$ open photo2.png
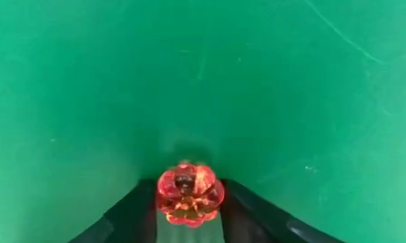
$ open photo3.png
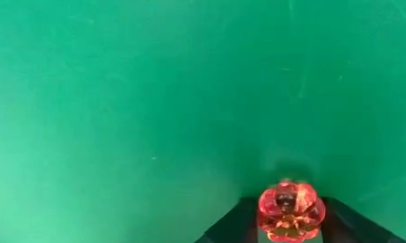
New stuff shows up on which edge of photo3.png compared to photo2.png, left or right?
left

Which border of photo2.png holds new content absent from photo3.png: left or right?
right

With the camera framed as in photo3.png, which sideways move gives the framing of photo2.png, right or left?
right

